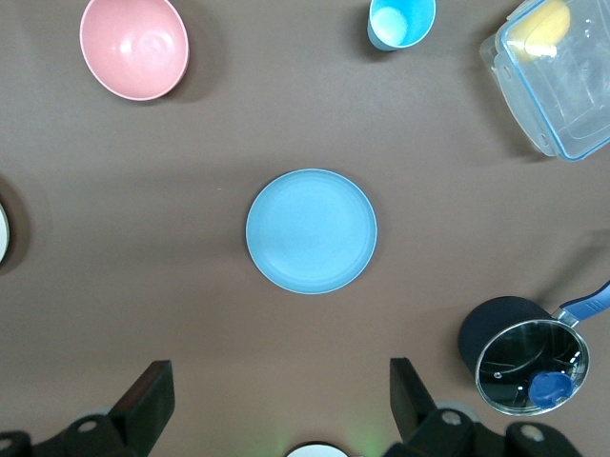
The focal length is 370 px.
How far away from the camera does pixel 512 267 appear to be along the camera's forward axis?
599 millimetres

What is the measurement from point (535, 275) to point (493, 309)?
93 millimetres

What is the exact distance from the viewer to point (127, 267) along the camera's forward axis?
0.603 meters

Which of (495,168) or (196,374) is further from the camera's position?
(196,374)

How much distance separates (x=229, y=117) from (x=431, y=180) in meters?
0.317

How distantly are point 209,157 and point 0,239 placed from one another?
35.1 cm

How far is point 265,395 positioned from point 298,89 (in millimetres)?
526

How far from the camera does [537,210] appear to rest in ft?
1.880

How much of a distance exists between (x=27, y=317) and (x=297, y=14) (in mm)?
659

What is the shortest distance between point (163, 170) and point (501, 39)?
490mm

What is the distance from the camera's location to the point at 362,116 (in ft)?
1.766

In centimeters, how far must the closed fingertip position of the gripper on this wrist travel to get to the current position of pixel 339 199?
42.3

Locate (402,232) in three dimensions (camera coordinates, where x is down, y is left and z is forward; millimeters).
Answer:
(4, -151, 586)

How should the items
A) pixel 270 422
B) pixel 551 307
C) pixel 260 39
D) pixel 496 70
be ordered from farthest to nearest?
pixel 270 422 > pixel 551 307 > pixel 260 39 > pixel 496 70

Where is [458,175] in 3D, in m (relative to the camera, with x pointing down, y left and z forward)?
(-0.083, -0.231, 0.560)

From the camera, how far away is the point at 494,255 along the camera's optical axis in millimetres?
594

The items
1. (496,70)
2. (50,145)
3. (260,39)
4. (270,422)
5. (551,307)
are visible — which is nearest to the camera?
(496,70)

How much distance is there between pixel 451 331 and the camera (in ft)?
2.073

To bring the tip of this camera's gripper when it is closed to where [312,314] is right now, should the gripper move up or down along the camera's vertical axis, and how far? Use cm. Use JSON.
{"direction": "down", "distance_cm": 8.4}

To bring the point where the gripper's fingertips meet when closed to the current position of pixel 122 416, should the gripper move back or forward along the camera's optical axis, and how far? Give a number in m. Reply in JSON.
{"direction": "back", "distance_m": 0.051}

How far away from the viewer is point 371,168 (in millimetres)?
558

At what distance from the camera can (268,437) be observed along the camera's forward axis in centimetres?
69.2

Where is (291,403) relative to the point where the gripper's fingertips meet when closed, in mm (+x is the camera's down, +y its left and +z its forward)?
(258, 19, 508)

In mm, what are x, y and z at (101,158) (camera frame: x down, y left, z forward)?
(-109, 313, 556)

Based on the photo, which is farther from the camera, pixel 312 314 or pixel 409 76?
pixel 312 314

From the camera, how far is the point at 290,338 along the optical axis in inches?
25.09

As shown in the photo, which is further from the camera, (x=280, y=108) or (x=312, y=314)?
(x=312, y=314)
